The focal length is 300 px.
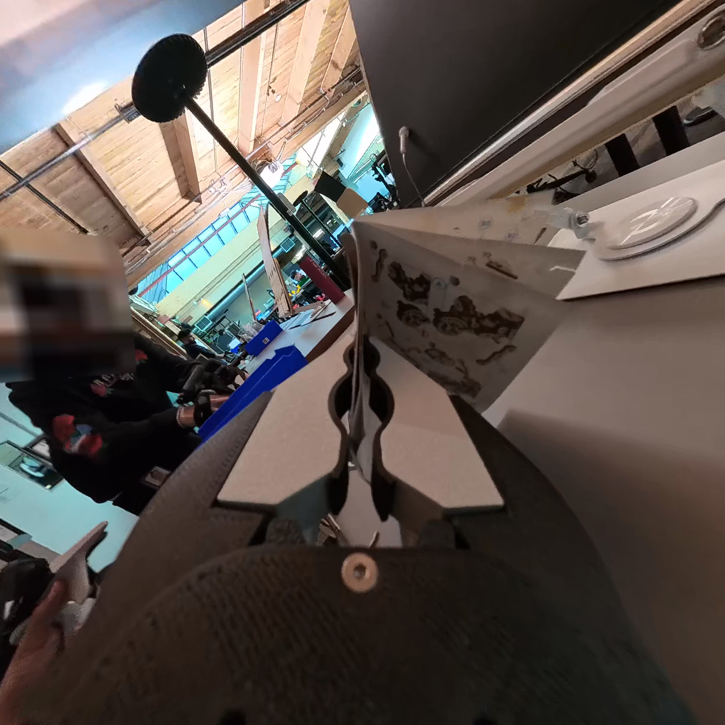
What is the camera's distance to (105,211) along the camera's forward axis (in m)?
4.363

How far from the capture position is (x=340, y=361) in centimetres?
11.1

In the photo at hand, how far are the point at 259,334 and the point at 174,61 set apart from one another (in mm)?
1365

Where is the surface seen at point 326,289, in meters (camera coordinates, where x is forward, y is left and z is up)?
(1.186, 0.141, 0.286)

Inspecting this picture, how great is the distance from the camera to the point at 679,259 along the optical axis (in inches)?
9.17

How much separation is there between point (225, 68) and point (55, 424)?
5291 millimetres

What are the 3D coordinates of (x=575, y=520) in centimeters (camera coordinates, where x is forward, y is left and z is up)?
(6.2, -4.3, -3.2)

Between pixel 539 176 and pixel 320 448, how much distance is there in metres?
0.258

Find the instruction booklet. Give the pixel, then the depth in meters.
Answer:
(451, 313), 0.134 meters

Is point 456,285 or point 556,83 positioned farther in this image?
point 556,83

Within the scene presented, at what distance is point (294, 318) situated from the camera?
220.4cm

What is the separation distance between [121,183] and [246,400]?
5234 mm

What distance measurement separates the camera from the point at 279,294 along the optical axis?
1356 millimetres

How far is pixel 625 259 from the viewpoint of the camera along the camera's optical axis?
10.79 inches

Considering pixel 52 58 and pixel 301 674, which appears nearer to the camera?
pixel 301 674

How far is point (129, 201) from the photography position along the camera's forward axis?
453.8 centimetres

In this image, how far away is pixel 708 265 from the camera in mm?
211

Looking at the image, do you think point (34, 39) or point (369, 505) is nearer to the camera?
point (369, 505)
